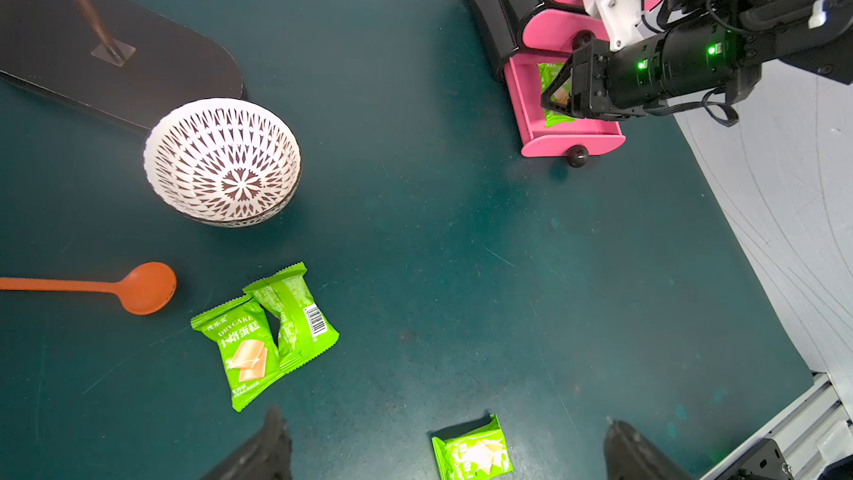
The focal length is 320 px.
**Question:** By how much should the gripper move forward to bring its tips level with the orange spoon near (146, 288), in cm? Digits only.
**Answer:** 16

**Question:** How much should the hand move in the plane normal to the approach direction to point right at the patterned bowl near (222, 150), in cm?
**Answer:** left 22 / up 4

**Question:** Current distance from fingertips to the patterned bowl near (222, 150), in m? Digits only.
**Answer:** 0.34

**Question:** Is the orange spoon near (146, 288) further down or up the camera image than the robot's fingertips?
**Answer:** up

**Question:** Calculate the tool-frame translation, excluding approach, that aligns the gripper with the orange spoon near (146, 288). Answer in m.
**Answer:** left 0.25 / down 0.05

